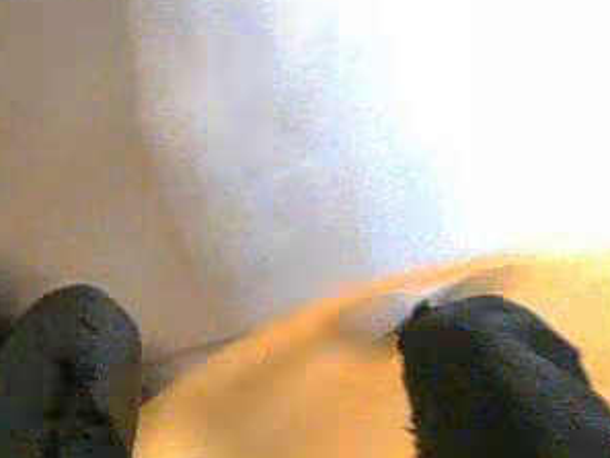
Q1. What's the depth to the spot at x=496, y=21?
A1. 19.0 centimetres

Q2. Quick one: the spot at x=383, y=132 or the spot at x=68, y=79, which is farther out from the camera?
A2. the spot at x=68, y=79

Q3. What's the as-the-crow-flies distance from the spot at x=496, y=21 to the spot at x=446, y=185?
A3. 3.9 centimetres

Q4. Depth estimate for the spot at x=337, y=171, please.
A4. 21.7 centimetres

